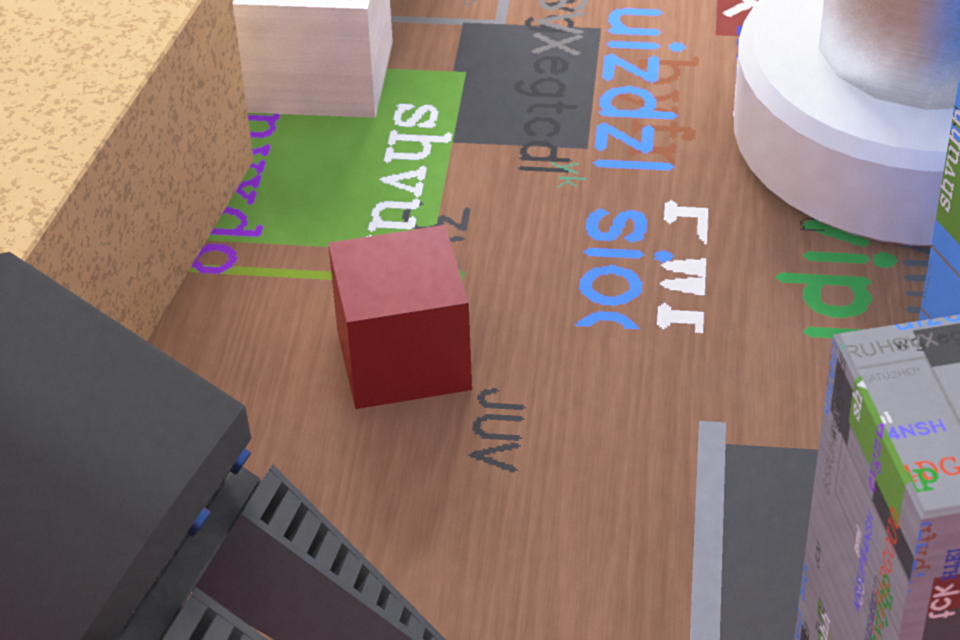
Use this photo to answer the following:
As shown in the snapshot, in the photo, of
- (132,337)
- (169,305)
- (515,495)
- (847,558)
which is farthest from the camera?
(169,305)

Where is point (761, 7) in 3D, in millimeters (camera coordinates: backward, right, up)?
(-615, 86, 95)

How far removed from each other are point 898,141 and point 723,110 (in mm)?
82

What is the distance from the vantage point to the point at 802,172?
0.583m

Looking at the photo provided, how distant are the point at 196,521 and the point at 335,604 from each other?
1.97 inches

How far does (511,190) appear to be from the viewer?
1.998ft

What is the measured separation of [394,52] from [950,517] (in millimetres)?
409

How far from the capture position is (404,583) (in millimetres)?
499

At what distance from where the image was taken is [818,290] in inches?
22.55

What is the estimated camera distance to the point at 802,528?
1.667 feet

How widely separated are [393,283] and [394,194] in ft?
0.271

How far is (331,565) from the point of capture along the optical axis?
1.216 ft

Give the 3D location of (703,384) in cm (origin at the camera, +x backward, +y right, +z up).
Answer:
(-54.7, 6.0, -1.7)

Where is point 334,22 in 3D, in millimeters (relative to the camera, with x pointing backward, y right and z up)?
(-614, -44, 90)

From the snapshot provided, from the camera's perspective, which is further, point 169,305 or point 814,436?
point 169,305

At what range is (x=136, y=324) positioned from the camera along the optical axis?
1.817ft

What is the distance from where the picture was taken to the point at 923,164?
1.843 ft

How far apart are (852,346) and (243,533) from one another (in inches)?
4.74

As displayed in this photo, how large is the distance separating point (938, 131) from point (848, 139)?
2.5cm

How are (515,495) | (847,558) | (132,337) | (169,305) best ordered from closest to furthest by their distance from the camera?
(847,558), (132,337), (515,495), (169,305)

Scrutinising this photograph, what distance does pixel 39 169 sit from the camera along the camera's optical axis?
505mm

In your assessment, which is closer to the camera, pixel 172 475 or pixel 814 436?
pixel 172 475
